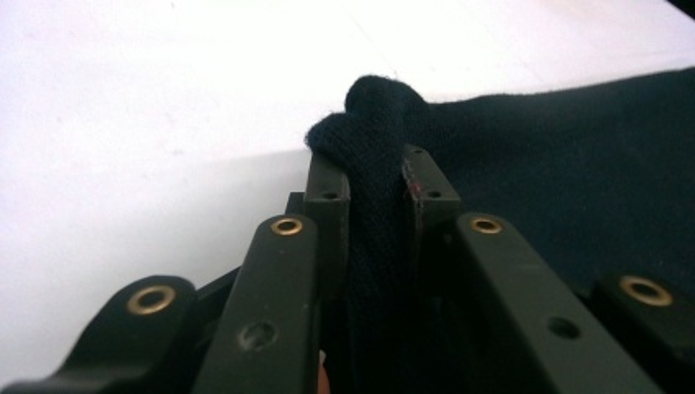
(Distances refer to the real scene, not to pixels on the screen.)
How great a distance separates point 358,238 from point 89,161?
104 mm

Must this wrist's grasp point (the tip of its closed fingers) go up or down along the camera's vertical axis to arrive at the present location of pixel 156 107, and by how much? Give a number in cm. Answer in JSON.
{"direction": "up", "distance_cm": 3.3}

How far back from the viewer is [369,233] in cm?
9.2

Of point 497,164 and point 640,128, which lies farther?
point 640,128

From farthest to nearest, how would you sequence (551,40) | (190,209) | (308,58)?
(551,40)
(308,58)
(190,209)

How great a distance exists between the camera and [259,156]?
0.149m

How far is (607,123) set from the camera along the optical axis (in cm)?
21.3

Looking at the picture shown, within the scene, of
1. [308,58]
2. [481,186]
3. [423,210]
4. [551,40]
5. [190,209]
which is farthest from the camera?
[551,40]

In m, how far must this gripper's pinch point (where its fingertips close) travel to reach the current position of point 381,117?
0.021

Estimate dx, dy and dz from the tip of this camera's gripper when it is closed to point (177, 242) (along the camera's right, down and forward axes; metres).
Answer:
(-0.062, 0.020, 0.011)

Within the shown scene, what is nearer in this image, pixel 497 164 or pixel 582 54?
pixel 497 164

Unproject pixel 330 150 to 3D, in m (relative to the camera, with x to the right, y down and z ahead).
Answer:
(-0.005, -0.014, 0.103)

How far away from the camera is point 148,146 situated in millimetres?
137

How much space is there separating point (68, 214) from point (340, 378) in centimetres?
10.0

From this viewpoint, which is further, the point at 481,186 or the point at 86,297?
the point at 481,186

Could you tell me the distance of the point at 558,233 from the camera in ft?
0.501

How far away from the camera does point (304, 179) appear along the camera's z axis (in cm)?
14.9

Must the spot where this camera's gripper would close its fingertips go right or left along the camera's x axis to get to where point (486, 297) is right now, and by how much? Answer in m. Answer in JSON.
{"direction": "right", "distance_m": 0.019}

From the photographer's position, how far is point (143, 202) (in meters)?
0.123

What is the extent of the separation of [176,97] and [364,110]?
9.5 centimetres

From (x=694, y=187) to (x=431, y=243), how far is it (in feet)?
0.700

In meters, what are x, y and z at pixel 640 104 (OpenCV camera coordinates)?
(0.192, -0.061, 0.231)

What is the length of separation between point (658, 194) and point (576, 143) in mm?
50

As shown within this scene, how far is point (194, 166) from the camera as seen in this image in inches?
5.40

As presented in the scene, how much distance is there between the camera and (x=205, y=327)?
67 millimetres

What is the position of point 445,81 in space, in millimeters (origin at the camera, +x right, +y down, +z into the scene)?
(61, -73, 223)

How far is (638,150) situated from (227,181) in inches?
9.20
